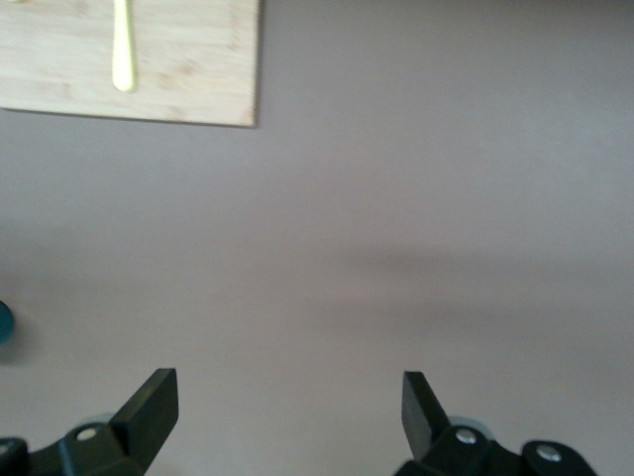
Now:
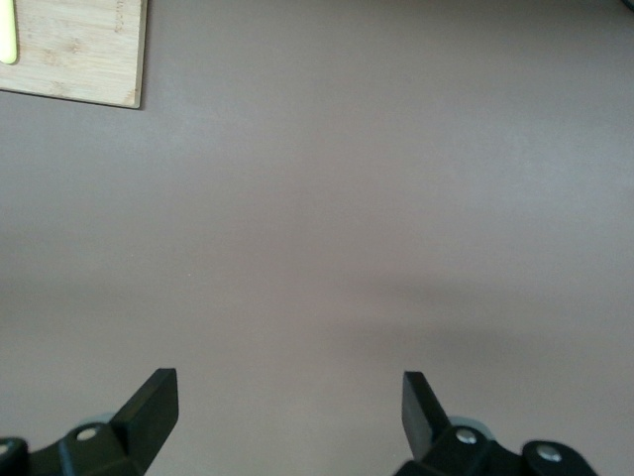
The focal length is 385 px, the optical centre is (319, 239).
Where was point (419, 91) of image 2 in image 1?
[549, 88]
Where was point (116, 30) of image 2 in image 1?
[231, 47]
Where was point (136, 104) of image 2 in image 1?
[253, 123]
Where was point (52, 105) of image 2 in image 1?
[166, 130]
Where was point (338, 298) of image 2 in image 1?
[462, 310]
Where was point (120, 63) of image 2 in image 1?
[236, 82]
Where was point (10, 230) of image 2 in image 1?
[130, 258]
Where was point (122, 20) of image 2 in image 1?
[236, 36]
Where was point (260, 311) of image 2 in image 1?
[381, 327]
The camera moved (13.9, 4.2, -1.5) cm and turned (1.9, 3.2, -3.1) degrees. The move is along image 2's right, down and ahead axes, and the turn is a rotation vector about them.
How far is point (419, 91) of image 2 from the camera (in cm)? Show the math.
Same point in image 1: (549, 88)
Lens distortion: small
Without the rotation = (549, 88) rotated by (-1.9, -3.2, 3.1) degrees = (525, 118)
Disparity in x = 525 − 419 = 106 px
Pixels from centre = 525 − 319 = 206 px
Depth = (focal length × move right − pixels from centre × move ahead) / disparity = (385 × 13.9 − 206 × (-1.5)) / 106 = (5351.5 − (-309)) / 106 = 5660.5 / 106 = 53.4 cm
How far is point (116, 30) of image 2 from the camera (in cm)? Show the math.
Same point in image 1: (231, 47)
Lens distortion: small
Without the rotation = (231, 47) rotated by (-1.9, -3.2, 3.1) degrees = (220, 55)
Disparity in x = 220 − 116 = 104 px
Pixels from centre = 220 − 319 = -99 px
Depth = (focal length × move right − pixels from centre × move ahead) / disparity = (385 × 13.9 − (-99) × (-1.5)) / 104 = (5351.5 − 148.5) / 104 = 5203 / 104 = 50.0 cm
